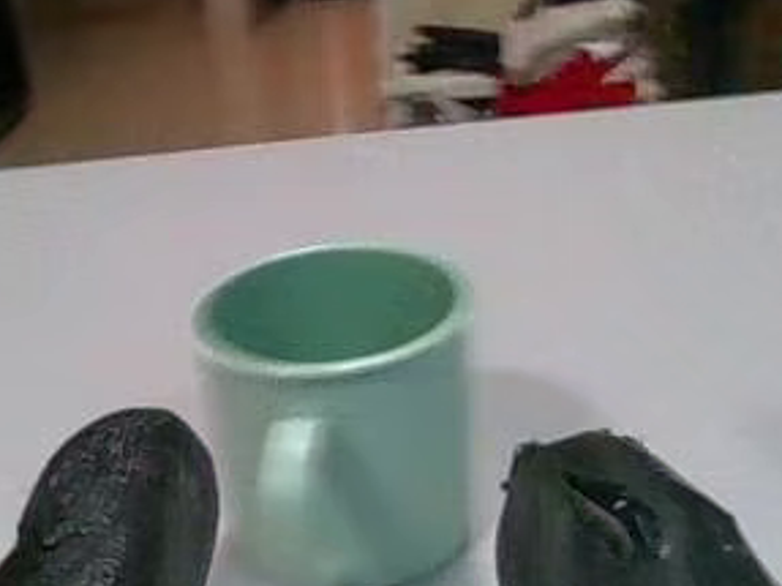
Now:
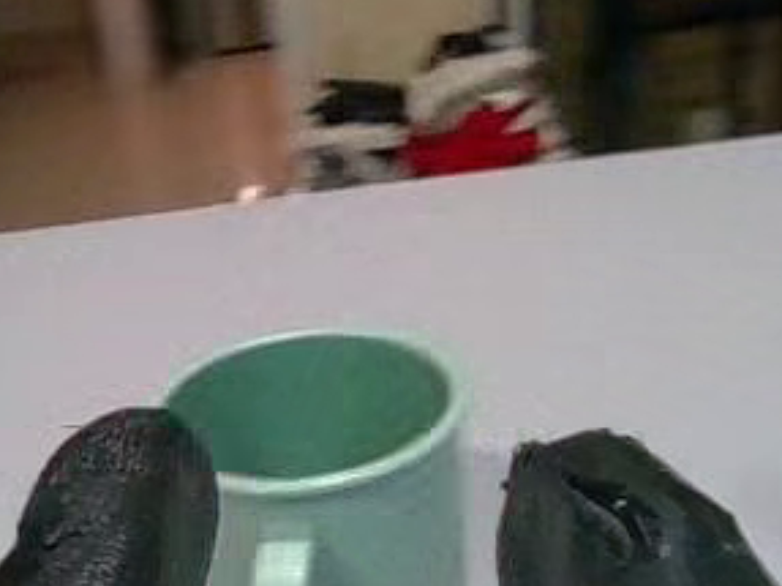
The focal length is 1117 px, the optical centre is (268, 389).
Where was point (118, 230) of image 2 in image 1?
[196, 162]
